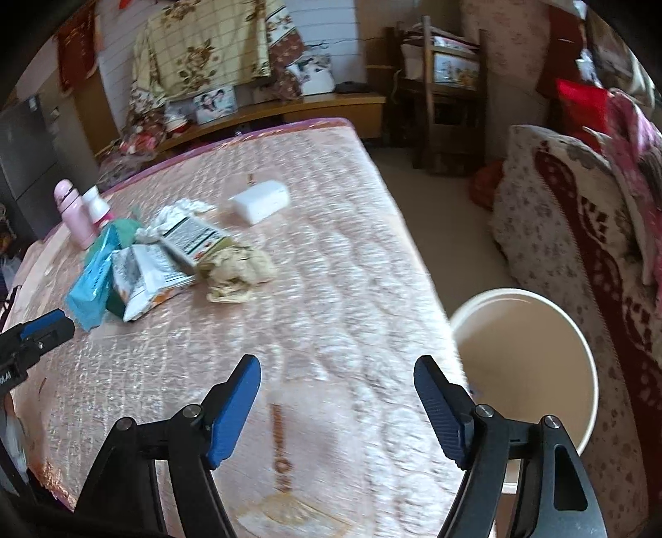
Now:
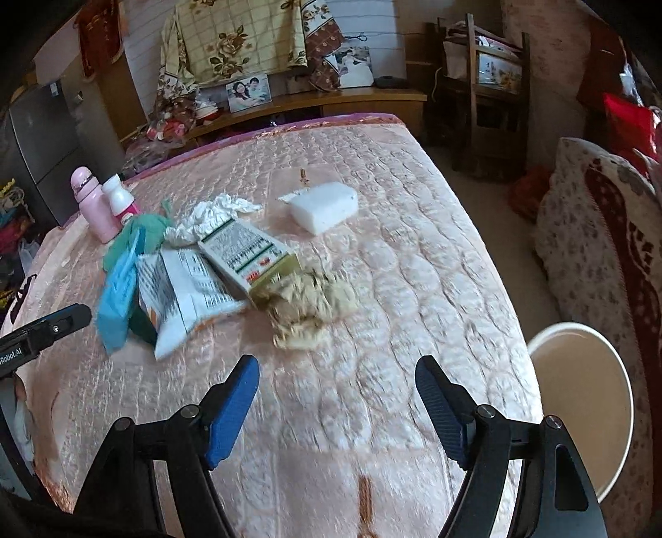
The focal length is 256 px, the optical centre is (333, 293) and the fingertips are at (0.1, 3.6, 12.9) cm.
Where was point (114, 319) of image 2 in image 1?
[93, 301]
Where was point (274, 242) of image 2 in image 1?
[217, 230]
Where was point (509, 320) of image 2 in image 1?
[415, 276]
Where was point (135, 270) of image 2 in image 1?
[110, 260]
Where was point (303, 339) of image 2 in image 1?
[233, 297]
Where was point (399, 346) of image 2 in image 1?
[310, 300]
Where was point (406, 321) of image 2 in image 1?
[318, 281]
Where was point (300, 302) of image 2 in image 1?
[227, 267]
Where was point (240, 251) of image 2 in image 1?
[191, 239]
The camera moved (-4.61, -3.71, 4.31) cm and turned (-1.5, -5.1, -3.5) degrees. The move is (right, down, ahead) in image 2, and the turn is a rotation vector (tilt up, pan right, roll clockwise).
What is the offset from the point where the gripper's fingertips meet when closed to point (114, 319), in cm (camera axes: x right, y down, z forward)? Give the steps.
Same point in image 1: (93, 301)
Lens distortion: too large to triangulate
Depth ≈ 17.5 cm
Right of the camera ≈ -20.6 cm
Down from the camera ≈ 2.4 cm
From the fingertips = (right, down, depth) − fingertips = (-20.6, 2.4, 17.5) − (0.1, 3.6, 12.9) = (-20.7, -1.2, 4.6) cm
Between the fingers? no
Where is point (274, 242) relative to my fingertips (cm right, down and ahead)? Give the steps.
Same point in image 1: (217, 230)
Lens distortion: too large to triangulate
Depth ≈ 20.9 cm
Right of the camera ≈ -5.0 cm
Down from the camera ≈ -4.3 cm
From the fingertips = (right, down, depth) − fingertips = (-5.0, -4.3, 20.9) − (0.1, 3.6, 12.9) = (-5.1, -7.9, 8.0) cm
Between the fingers? no
